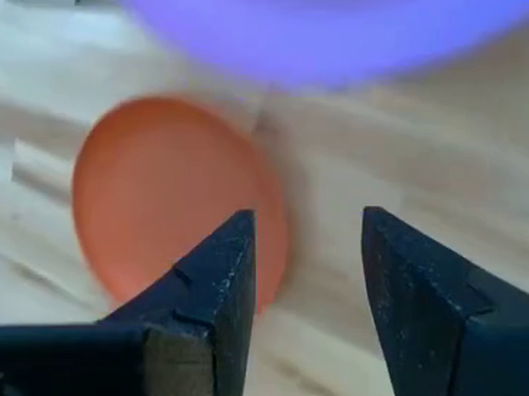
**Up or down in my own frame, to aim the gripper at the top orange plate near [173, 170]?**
down

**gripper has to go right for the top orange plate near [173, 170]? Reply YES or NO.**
NO

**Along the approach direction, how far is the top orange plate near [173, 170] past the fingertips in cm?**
25.3 centimeters

